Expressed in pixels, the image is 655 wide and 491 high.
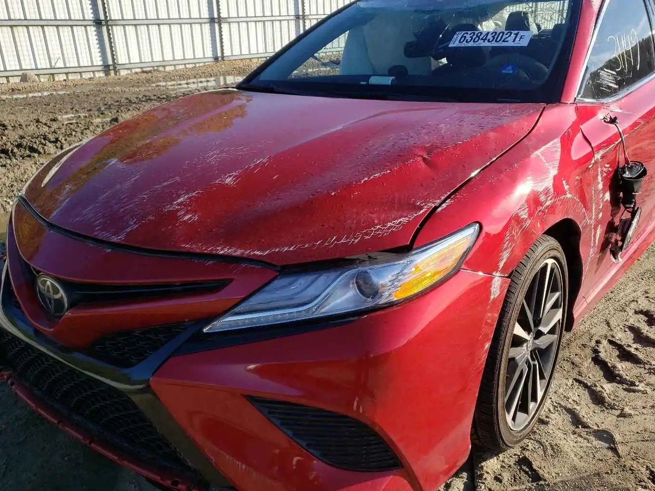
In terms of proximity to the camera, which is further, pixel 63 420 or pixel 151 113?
pixel 151 113

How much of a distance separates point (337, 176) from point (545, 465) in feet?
4.20

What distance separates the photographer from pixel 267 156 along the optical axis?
6.26ft

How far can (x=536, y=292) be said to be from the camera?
1970 mm

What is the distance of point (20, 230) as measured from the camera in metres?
1.93

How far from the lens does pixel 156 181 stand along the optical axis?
1.83 m

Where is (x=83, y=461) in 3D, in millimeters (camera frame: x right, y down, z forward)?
(-879, 781, 2097)

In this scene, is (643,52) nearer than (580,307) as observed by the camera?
No

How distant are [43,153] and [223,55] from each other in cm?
1016

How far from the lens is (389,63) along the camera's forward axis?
270 centimetres

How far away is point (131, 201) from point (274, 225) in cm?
49

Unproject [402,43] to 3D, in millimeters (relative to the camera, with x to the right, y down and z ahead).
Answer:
(362, -978, 2759)

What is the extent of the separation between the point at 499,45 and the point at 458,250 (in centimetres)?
136

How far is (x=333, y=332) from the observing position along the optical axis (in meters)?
1.38

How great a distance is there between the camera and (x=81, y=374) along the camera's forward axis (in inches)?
62.4

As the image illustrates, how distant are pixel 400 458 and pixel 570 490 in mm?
818

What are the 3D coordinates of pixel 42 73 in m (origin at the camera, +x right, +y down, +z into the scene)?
(-5.61, -3.40, 11.55)

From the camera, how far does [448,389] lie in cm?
153

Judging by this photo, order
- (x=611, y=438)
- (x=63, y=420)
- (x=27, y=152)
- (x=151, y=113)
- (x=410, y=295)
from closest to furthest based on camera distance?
(x=410, y=295), (x=63, y=420), (x=611, y=438), (x=151, y=113), (x=27, y=152)

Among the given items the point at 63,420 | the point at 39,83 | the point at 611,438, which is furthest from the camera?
the point at 39,83

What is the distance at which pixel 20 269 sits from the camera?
6.05ft

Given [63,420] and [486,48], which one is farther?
[486,48]

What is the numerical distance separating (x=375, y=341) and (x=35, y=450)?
1.53 meters
